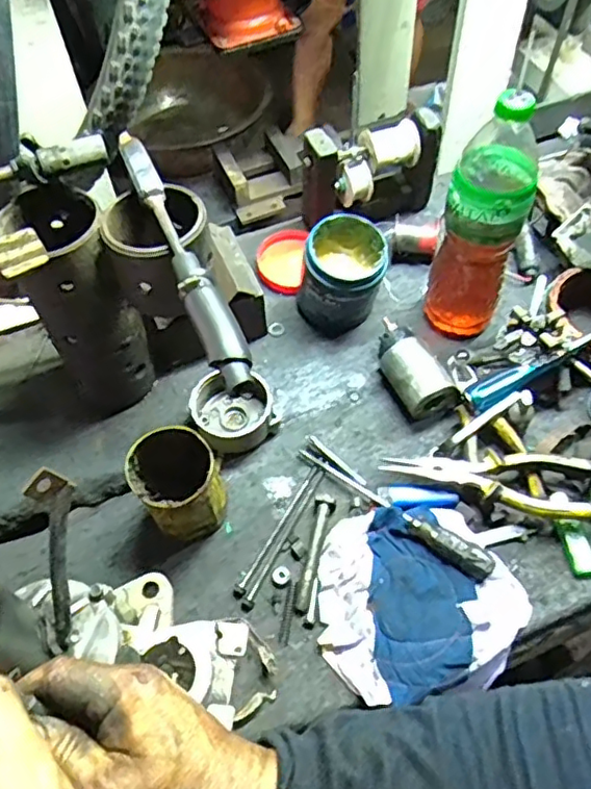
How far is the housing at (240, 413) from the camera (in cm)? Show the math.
Endpoints: (190, 418), (279, 419)
Physical size ≈ 9.5 cm
Size in the image = √((279 − 190)² + (419 − 418)²) = 89 px
Focal length ≈ 630 px
Distance from the camera = focal length × physical size ÷ size in the image = 630 × 9.5 ÷ 89 = 67.2 cm
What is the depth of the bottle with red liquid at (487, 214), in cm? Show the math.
Endpoints: (521, 90), (451, 337)
Physical size ≈ 26.1 cm
Size in the image = √((521 − 451)² + (337 − 90)²) = 257 px
Distance from the camera = focal length × physical size ÷ size in the image = 630 × 26.1 ÷ 257 = 64.0 cm
